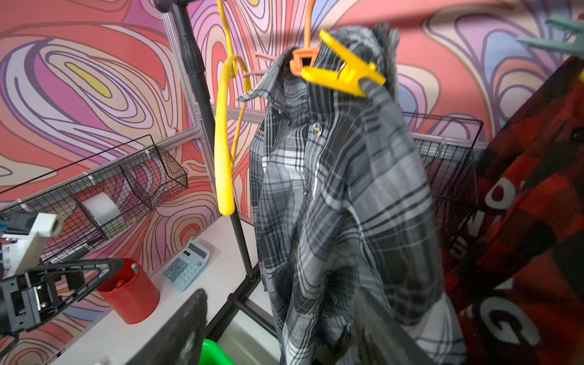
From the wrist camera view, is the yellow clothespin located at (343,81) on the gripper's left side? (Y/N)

N.

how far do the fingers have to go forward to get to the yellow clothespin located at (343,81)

About 3.4 inches.

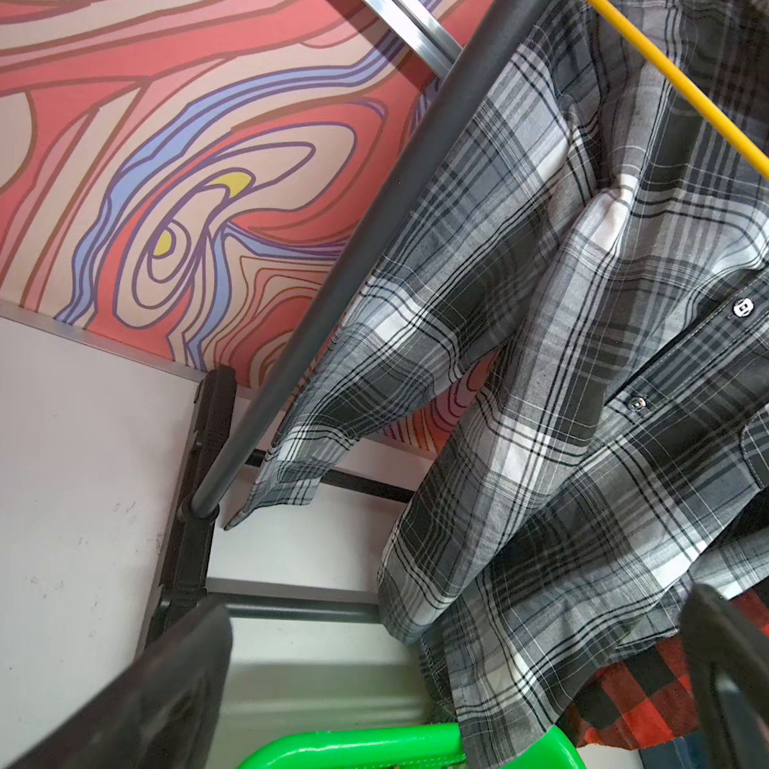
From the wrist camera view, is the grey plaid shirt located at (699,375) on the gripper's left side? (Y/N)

N.

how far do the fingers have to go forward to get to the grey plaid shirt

About 9.1 inches.

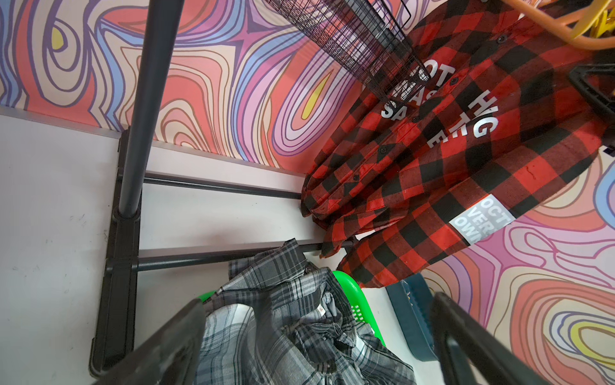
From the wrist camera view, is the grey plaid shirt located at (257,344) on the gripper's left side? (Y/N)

Y.

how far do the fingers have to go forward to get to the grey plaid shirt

About 3.4 inches.

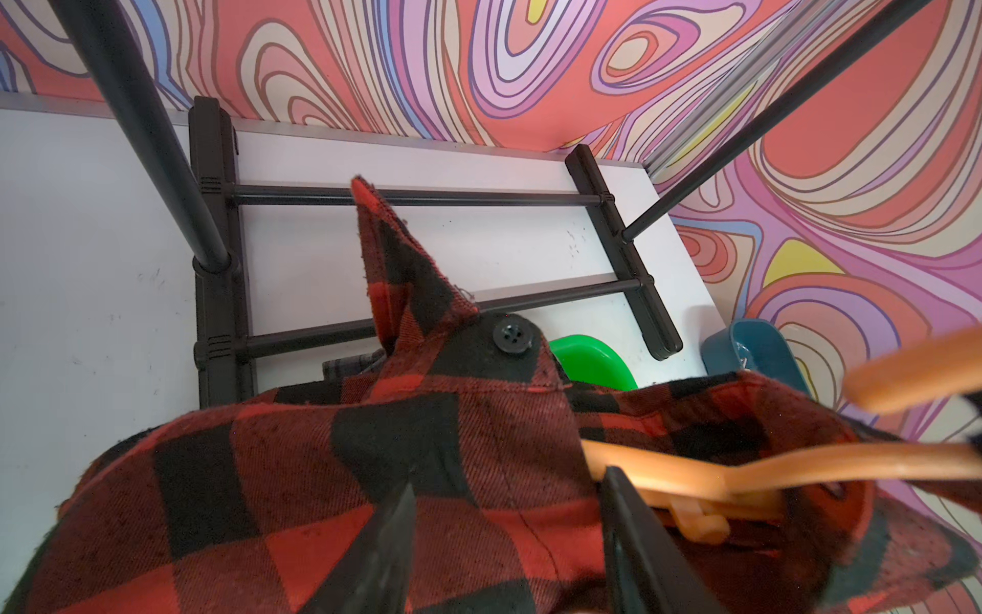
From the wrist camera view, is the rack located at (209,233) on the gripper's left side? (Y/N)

Y.

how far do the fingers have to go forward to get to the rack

About 7.9 inches.

